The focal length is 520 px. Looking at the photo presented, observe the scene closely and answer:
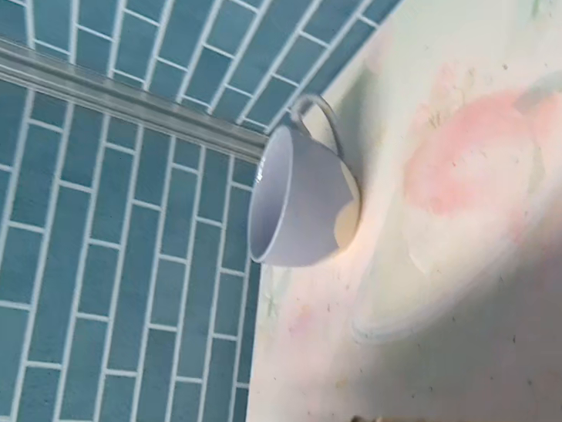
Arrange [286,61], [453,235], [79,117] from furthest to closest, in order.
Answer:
[79,117] → [286,61] → [453,235]

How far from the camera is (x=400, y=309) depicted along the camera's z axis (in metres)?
0.40

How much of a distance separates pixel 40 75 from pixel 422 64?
1.765 feet

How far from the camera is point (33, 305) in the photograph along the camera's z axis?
741 millimetres

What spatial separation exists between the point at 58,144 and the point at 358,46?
0.41 metres

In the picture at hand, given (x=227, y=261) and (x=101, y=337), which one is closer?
(x=101, y=337)

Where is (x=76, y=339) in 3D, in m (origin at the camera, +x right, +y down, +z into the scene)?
(-0.251, 0.161, 0.745)

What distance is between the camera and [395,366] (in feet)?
1.25

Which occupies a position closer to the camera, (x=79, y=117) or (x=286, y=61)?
(x=286, y=61)

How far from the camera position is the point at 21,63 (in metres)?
0.80

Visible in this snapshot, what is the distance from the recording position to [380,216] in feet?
1.53

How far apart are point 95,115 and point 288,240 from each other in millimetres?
455

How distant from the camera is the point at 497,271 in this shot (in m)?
0.30

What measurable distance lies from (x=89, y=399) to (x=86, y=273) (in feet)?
0.50

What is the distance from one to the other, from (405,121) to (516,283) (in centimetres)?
21.4

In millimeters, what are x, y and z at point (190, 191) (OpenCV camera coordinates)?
(-121, -19, 853)

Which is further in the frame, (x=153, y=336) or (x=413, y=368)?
(x=153, y=336)

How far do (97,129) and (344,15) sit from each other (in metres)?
0.39

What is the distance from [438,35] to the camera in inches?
17.44

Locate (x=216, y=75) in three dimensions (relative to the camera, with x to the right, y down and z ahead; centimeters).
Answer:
(-7.1, -15.6, 77.3)

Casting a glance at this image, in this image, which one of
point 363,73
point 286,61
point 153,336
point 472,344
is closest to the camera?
point 472,344

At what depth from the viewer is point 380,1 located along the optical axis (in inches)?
22.85

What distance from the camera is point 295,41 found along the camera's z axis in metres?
0.67
